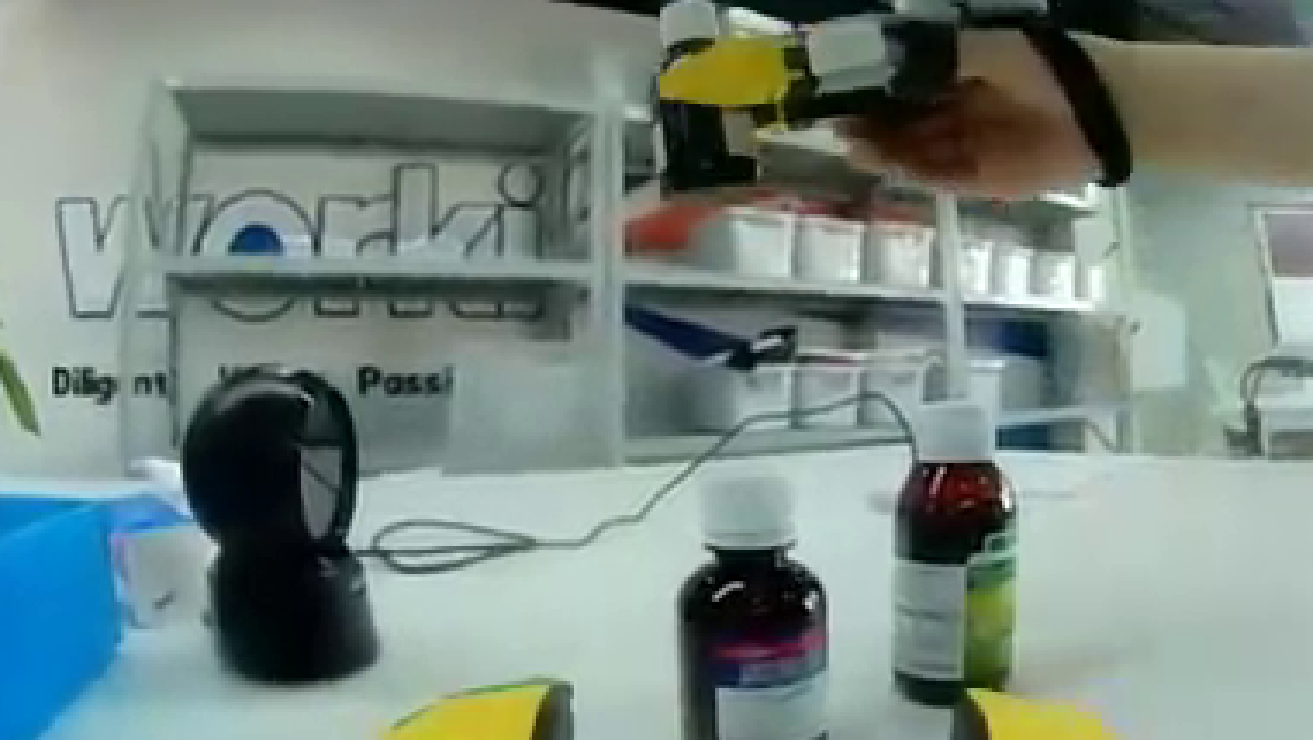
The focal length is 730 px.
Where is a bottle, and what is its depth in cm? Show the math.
Position in the image: (751, 613)
Edge pixels: (682, 633), (824, 628)
Span in the image = √((824 − 682)² + (633 − 628)²) = 142 px
True span ≈ 4.1 cm
Distance from the camera = focal length × true span ÷ span in the image = 730 × 4.1 ÷ 142 = 21.1 cm
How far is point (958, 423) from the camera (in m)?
0.260
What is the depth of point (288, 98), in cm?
134.7
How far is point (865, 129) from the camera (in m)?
0.326
